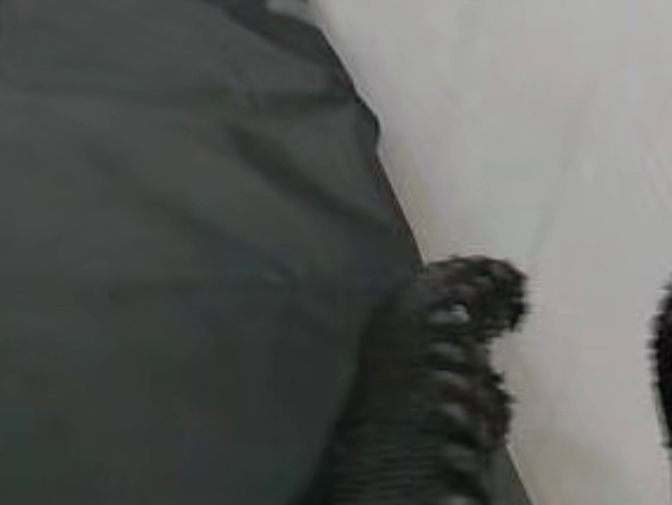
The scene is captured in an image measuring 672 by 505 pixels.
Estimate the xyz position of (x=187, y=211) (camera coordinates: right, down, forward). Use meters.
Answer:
(-0.066, -0.019, 0.455)

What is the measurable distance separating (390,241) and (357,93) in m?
0.20

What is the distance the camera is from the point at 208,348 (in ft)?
1.21

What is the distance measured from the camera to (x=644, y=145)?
38.4cm

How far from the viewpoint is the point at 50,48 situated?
588 mm

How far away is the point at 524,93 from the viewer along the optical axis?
484mm

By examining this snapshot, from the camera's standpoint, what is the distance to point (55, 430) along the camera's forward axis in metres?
0.32

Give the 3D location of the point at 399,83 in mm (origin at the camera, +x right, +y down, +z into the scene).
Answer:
(44, -113, 644)

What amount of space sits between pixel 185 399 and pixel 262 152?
21.4cm

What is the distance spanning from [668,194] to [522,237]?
11.8 centimetres

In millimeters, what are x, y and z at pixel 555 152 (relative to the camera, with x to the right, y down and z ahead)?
(106, -48, 451)

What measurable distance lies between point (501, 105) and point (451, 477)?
0.46m

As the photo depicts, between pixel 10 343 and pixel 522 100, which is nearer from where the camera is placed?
pixel 10 343

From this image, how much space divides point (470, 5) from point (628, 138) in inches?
7.33

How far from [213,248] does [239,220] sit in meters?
0.03

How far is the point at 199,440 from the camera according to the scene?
326 mm

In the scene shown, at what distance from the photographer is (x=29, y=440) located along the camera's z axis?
1.034ft

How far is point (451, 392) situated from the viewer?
74mm

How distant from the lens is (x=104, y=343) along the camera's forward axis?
14.26 inches
